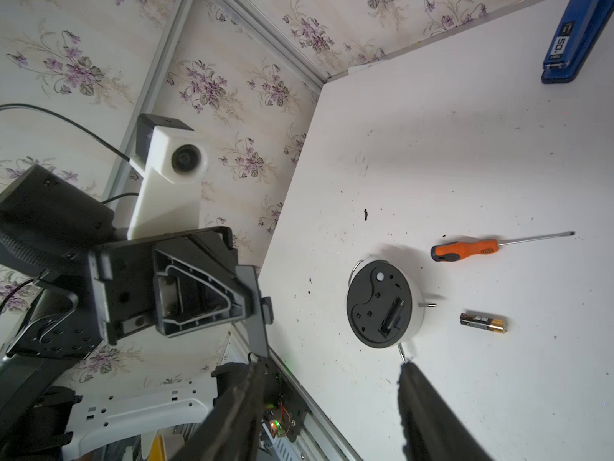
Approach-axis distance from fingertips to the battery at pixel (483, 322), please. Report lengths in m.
about 0.180 m
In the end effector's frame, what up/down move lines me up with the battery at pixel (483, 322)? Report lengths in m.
down by 0.154 m
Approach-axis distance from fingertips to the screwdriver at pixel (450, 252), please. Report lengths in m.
about 0.245 m
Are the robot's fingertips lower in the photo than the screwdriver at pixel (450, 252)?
yes
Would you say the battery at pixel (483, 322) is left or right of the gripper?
right
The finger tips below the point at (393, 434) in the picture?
no
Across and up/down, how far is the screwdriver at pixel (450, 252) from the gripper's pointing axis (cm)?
right by 17.0 cm, then down by 9.8 cm
